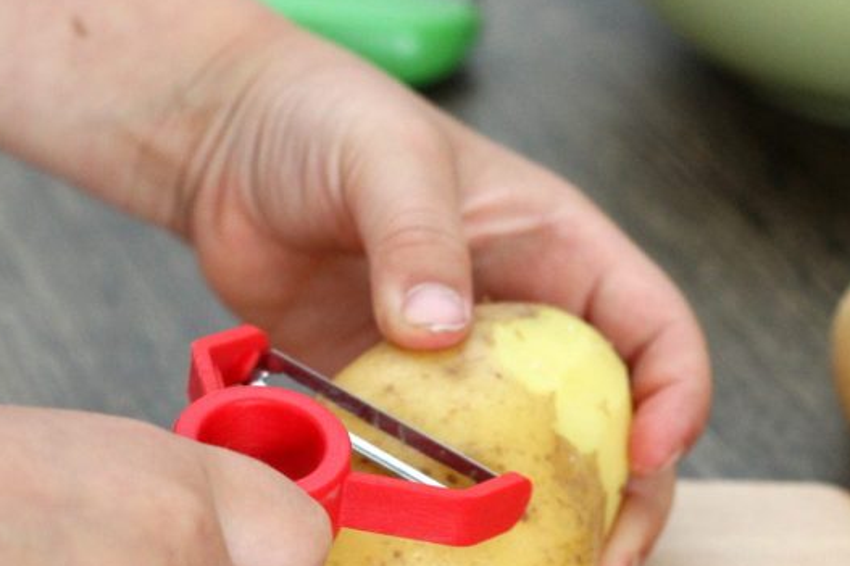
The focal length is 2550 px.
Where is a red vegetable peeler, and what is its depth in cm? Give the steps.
Location: (331, 447)
Edges: (189, 370), (507, 529)
Size in pixels = √((507 − 189)² + (529 − 370)²) = 356 px
Real size ≈ 6.2 cm
Depth = focal length × real size / size in pixels = 2550 × 6.2 / 356 = 44.4 cm
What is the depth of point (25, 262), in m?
0.644
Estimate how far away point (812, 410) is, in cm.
59.4
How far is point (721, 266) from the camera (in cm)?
64.2
